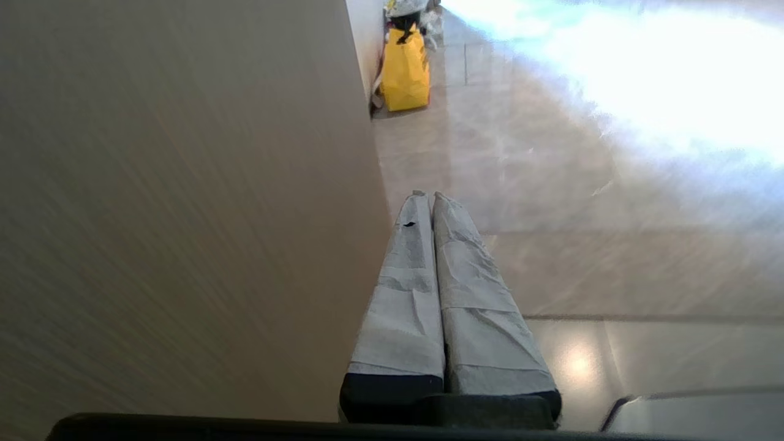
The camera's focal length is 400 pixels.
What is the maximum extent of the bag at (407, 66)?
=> 0.30 m
